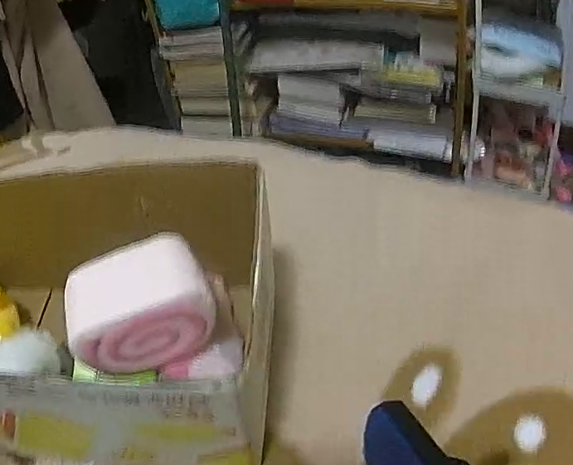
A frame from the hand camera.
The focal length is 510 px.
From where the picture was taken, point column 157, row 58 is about 1.12 meters away.
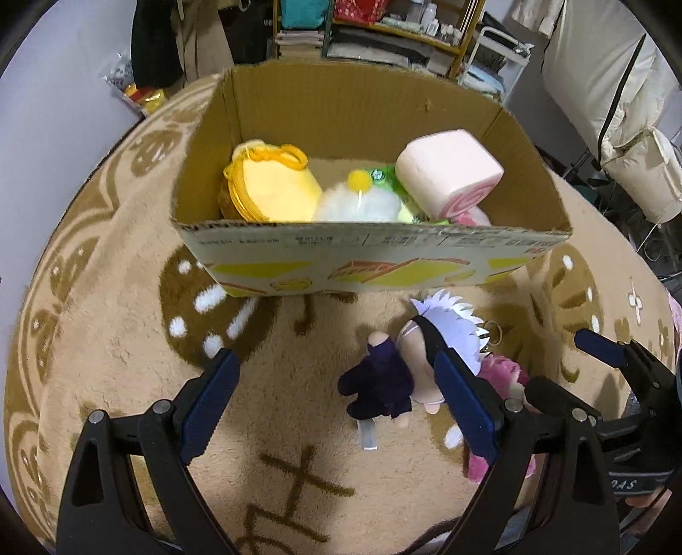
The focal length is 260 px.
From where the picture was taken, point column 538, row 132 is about 0.92 meters away.
